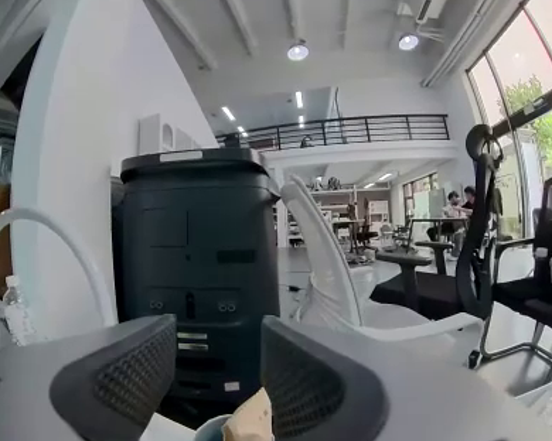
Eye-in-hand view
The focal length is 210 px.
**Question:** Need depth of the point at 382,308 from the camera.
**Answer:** Somewhere near 85.3 cm.

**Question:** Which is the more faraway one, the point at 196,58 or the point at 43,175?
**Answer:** The farther one is the point at 196,58.

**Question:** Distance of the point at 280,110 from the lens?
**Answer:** I'd estimate 603.1 cm.

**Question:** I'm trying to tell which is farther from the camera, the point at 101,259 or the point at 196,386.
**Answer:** The point at 196,386 is the farther one.

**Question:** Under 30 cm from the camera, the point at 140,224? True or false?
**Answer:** False

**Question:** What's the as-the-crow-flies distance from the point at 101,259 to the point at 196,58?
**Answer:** I'd say 618.0 cm.

